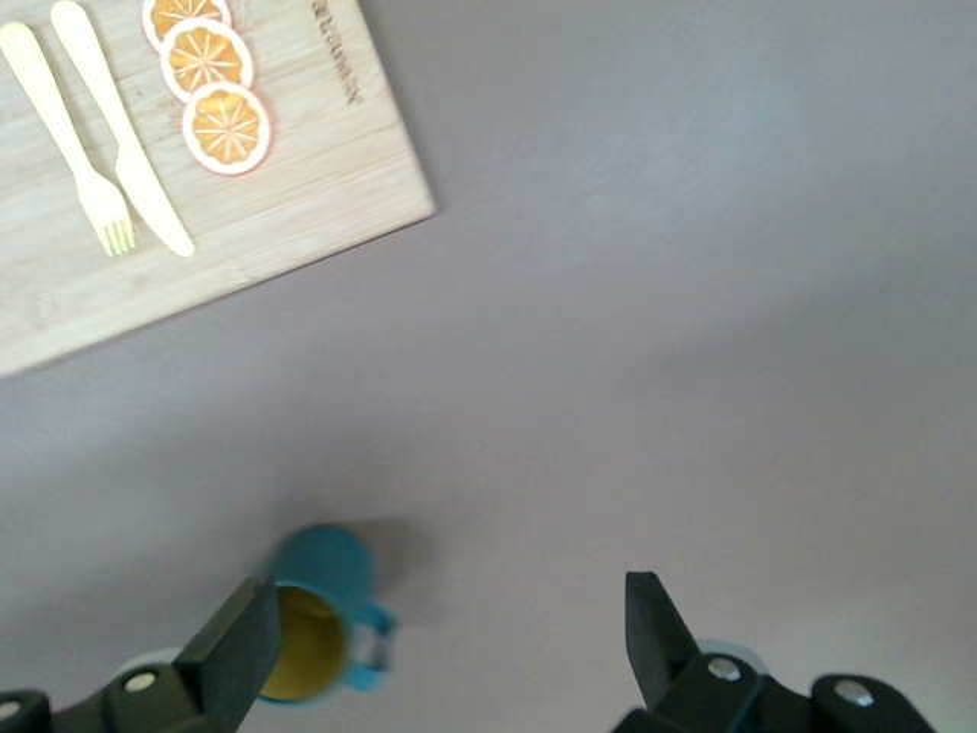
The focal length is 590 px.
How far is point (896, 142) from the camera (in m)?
0.427
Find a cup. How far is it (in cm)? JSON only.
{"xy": [321, 571], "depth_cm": 37.3}
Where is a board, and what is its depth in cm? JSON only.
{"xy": [338, 184], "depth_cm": 40.3}
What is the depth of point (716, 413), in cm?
44.8
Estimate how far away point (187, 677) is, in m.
0.111
